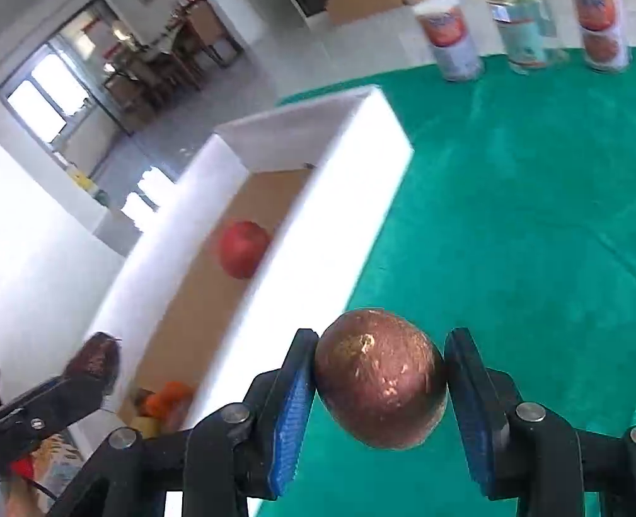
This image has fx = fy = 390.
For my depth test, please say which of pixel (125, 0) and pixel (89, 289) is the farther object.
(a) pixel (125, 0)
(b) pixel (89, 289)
a
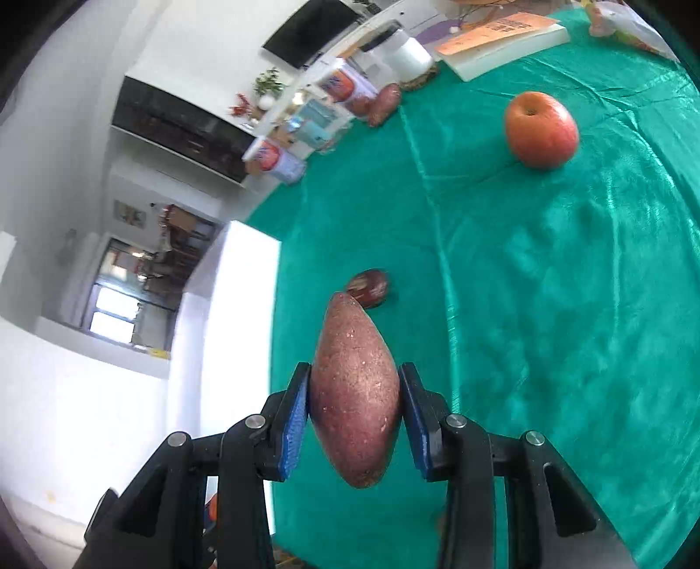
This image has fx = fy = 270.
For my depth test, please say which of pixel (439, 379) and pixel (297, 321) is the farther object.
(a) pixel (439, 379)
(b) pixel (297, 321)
b
